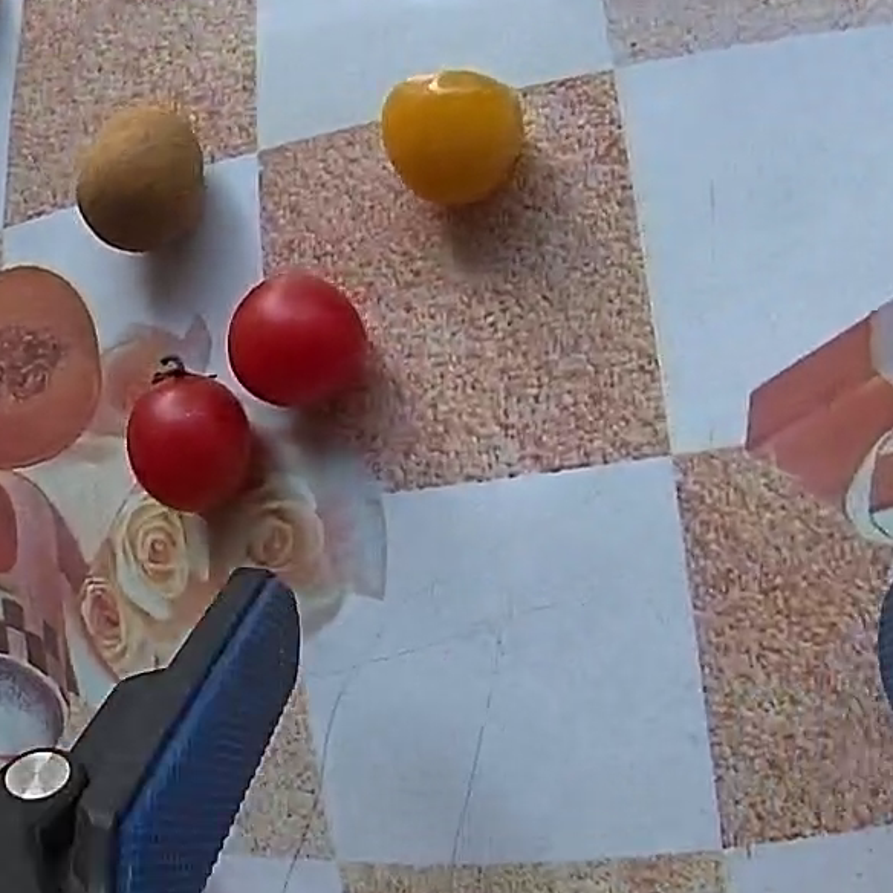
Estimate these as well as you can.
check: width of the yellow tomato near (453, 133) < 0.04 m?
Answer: Yes.
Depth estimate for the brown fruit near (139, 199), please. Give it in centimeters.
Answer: About 14.4 cm.
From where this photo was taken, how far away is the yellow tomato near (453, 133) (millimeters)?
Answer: About 137 mm.
